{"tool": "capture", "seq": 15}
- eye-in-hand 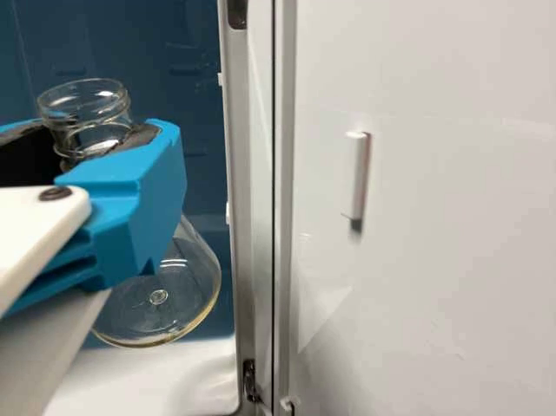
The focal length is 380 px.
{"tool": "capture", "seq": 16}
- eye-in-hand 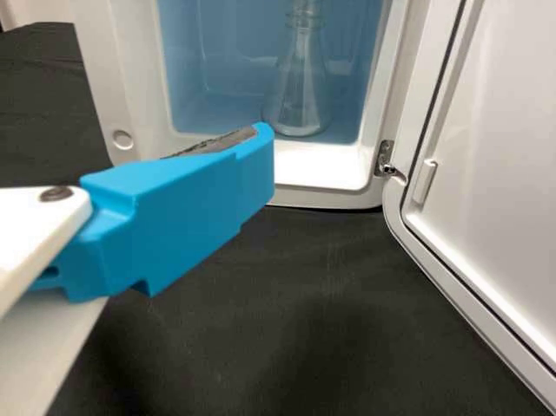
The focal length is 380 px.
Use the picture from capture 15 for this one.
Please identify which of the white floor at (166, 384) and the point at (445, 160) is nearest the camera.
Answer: The point at (445, 160)
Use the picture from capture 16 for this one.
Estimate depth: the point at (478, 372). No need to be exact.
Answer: 233mm
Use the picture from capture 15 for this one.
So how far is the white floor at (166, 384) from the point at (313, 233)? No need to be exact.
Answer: 225mm
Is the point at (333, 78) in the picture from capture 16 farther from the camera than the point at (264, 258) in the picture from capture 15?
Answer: Yes
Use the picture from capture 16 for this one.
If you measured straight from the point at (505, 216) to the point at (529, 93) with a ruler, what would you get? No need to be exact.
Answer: 69mm
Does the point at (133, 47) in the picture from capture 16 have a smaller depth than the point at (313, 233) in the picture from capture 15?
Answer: No
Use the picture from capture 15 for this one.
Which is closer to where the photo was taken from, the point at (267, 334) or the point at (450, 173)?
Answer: The point at (450, 173)
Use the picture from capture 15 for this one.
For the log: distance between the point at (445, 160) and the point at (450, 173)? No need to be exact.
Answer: 4mm
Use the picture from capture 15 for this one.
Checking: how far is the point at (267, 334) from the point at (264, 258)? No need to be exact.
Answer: 53mm
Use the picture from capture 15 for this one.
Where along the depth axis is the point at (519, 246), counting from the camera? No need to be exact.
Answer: 99mm
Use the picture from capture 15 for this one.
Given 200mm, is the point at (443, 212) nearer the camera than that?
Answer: Yes
